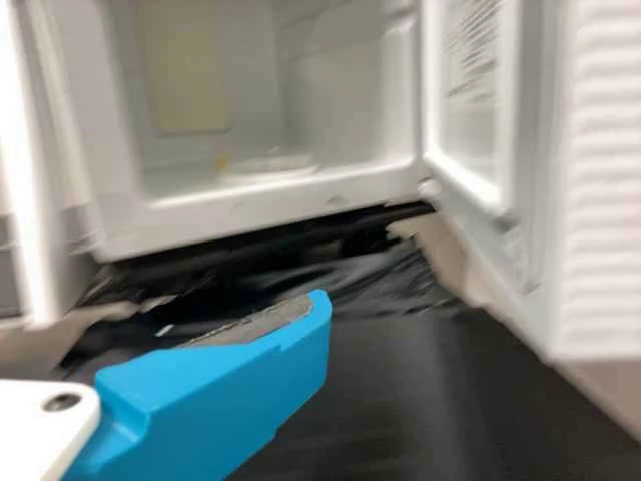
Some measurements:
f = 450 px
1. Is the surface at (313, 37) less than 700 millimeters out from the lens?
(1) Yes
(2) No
1
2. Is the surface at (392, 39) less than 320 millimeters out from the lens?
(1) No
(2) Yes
1
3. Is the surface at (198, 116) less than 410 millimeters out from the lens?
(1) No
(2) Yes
1
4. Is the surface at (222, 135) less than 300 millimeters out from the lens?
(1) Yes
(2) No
2
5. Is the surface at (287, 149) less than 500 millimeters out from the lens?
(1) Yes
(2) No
2
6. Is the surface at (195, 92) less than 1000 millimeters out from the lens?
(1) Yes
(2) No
1
